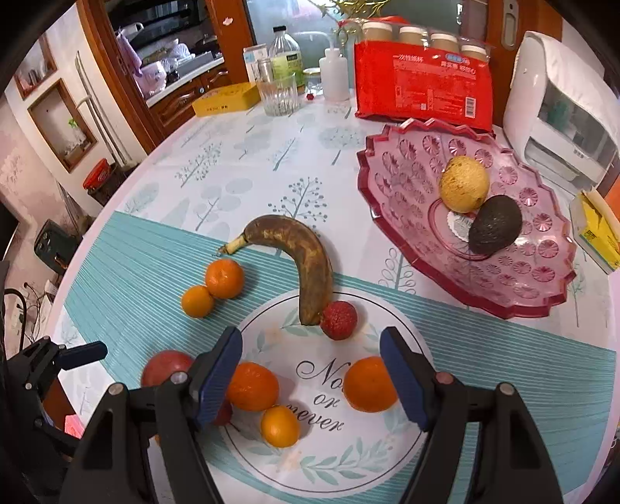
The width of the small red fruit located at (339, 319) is 3.0 cm.
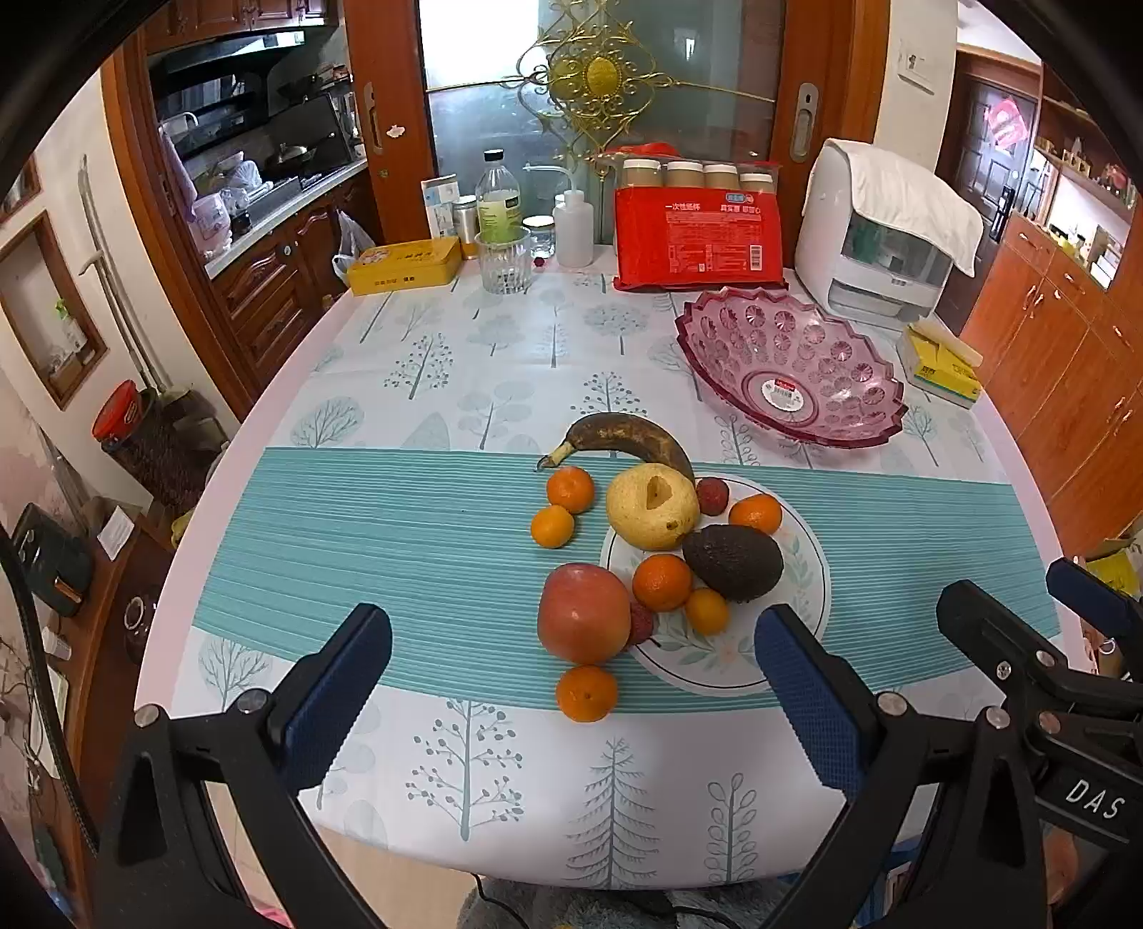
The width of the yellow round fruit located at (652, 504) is 7.1 cm.
